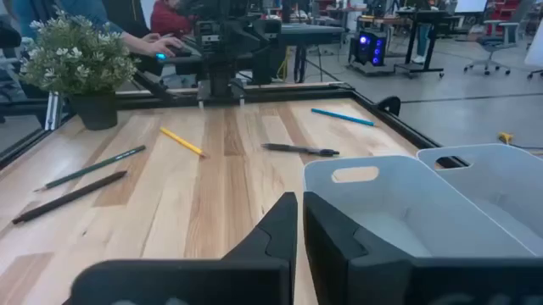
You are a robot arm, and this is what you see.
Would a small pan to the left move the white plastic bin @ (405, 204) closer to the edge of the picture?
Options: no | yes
yes
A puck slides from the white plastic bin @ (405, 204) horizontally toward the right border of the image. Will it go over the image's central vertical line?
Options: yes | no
no
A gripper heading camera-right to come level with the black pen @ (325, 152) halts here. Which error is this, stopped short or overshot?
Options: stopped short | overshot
stopped short
